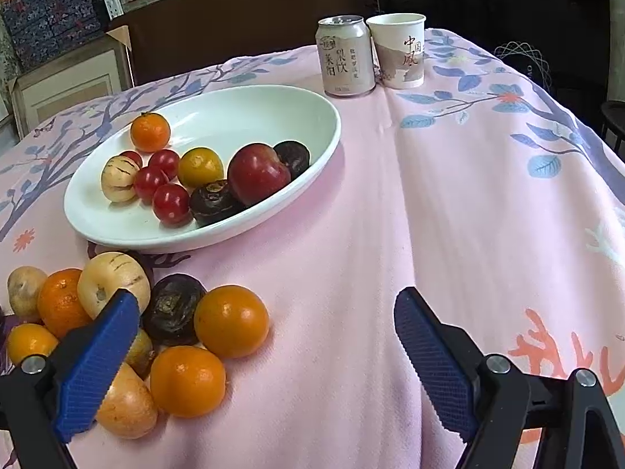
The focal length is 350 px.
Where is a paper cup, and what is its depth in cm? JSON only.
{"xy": [397, 35], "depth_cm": 34.6}
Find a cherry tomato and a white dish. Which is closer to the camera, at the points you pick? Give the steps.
Cherry tomato: pixel (172, 200), depth ≈ 24.8 cm
White dish: pixel (226, 120), depth ≈ 39.0 cm
Comparison: 24.8 < 39.0
Closer to the camera: cherry tomato
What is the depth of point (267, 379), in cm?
15.8
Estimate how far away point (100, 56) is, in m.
1.115
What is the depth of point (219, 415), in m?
0.147
